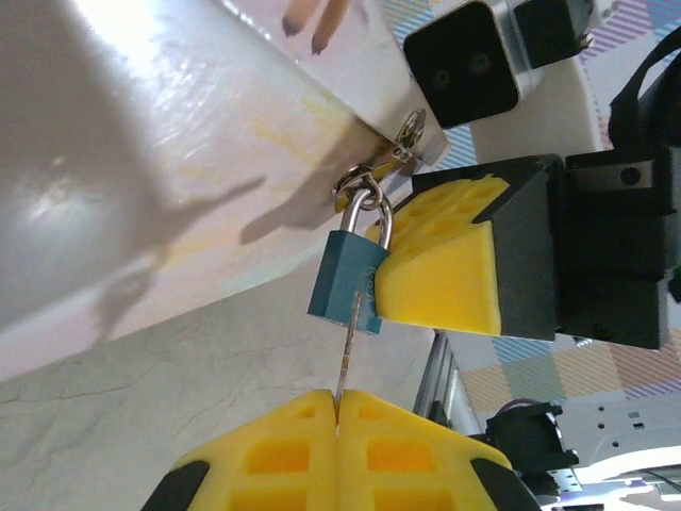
In this photo, of the small teal padlock @ 343,279 and the spot at pixel 27,479, the more distant one is the spot at pixel 27,479.
The distance from the camera to the spot at pixel 504,152 is 17.6 cm.
As far as I can tell, the spot at pixel 398,414 is 7.8 cm from the camera.
